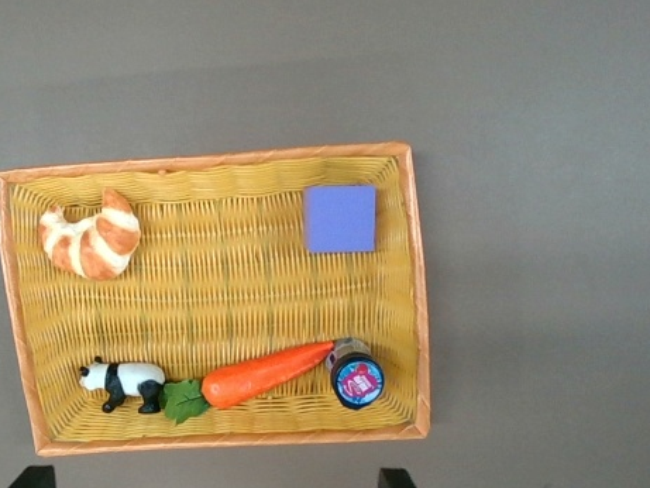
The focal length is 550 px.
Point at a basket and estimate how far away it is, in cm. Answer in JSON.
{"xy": [223, 287], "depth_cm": 58.4}
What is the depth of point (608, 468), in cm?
60.1
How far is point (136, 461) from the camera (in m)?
0.619
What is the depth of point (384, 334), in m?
0.570
